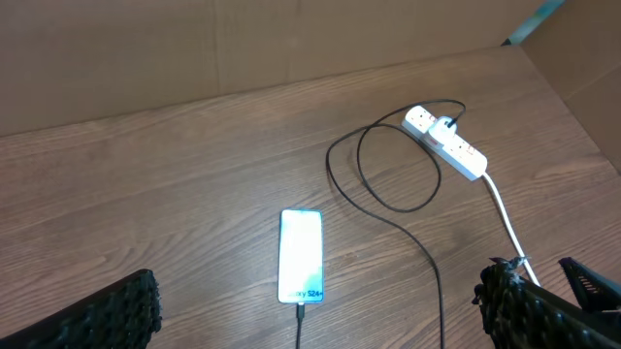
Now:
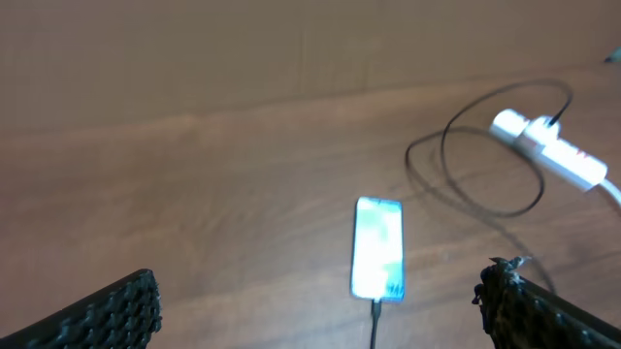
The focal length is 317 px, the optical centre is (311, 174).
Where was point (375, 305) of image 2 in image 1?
[300, 309]
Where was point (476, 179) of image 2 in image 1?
[387, 178]
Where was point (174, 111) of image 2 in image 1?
[75, 118]
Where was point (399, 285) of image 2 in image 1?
[319, 288]
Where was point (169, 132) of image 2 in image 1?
[73, 145]
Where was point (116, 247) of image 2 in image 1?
[37, 289]
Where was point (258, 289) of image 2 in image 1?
[194, 309]
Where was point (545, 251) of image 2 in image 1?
[435, 240]
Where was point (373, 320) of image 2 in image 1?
[298, 322]
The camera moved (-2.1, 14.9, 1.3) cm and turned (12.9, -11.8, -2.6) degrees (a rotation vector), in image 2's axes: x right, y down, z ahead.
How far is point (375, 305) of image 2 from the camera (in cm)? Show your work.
In image 1: (300, 309)
Lens distortion: small
Corrected for the turn = (300, 309) rotated by (-12.9, 11.8, 2.6) degrees = (360, 408)
Shift in y = 408 − 305 = 103 px
Pixels from centre = 408 − 174 = 234 px
Depth = (focal length × move down − pixels from centre × move ahead) / shift = (317 × 14.9 − 234 × 1.3) / 103 = (4723.3 − 304.2) / 103 = 4419.1 / 103 = 42.9 cm
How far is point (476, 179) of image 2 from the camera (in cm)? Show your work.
In image 1: (387, 178)
Lens distortion: small
Corrected for the turn = (387, 178) rotated by (-12.9, 11.8, 2.6) degrees = (463, 260)
Shift in y = 260 − 179 = 81 px
Pixels from centre = 260 − 174 = 86 px
Depth = (focal length × move down − pixels from centre × move ahead) / shift = (317 × 14.9 − 86 × 1.3) / 81 = (4723.3 − 111.8) / 81 = 4611.5 / 81 = 56.9 cm
